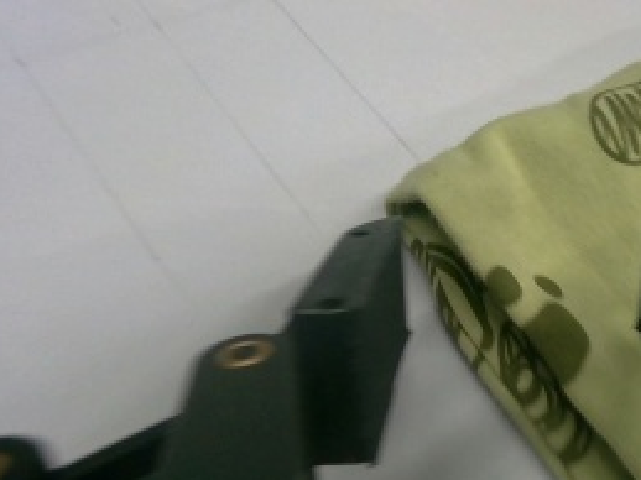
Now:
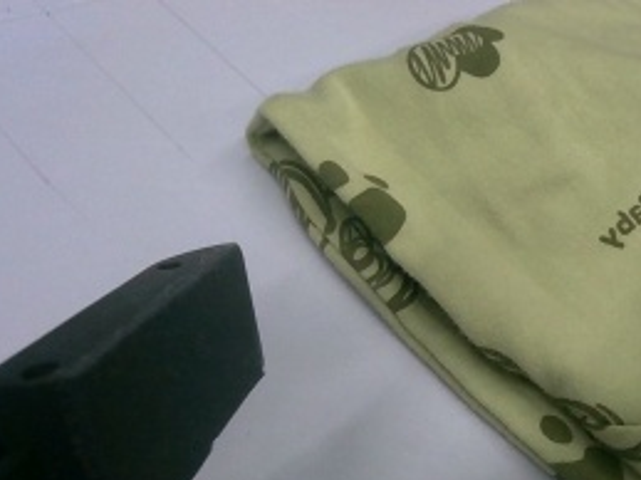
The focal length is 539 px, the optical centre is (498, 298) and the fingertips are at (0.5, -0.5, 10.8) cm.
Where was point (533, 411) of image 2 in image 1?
out of view
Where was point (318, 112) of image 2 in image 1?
[477, 186]
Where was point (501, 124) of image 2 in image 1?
out of view
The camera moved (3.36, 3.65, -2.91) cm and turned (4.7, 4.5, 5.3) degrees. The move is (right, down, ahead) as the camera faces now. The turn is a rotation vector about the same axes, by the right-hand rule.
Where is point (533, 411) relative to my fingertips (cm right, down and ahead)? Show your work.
In image 1: out of view, so can't triangulate
Depth ≈ 12.4 cm
Right of the camera = (x - centre x) · depth / focal length = (533 - 498) · 12.4 / 539 = 0.8 cm
Down from the camera = (y - centre y) · depth / focal length = (411 - 298) · 12.4 / 539 = 2.6 cm
From the fingertips = (right, down, depth) - fingertips = (0.8, 2.6, 12.4) - (0.5, -0.5, 10.8) = (0.3, 3.1, 1.6) cm
Is that point where the fingertips would close? no
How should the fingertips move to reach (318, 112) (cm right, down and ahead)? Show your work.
In image 1: (477, 186)
Lens distortion: small
With the camera's turn undone = (477, 186) rotated by (-4.7, -4.5, -5.3) degrees = (427, 235)
Disparity in y = 235 - 112 = 123 px
Pixels from centre = 235 - 298 = -63 px
Depth = (focal length · move down - pixels from centre · move ahead) / disparity = (539 · 3.65 - (-63) · (-2.91)) / 123 = (1967.35 - 183.33) / 123 = 1784.02 / 123 = 14.5 cm
Right of the camera = (x - centre x) · depth / focal length = (318 - 498) · 14.5 / 539 = -4.8 cm
Down from the camera = (y - centre y) · depth / focal length = (112 - 298) · 14.5 / 539 = -5.0 cm
From the fingertips = (right, down, depth) - fingertips = (-4.8, -5.0, 14.5) - (0.5, -0.5, 10.8) = (-5.3, -4.5, 3.7) cm
Is that point where the fingertips would close? no
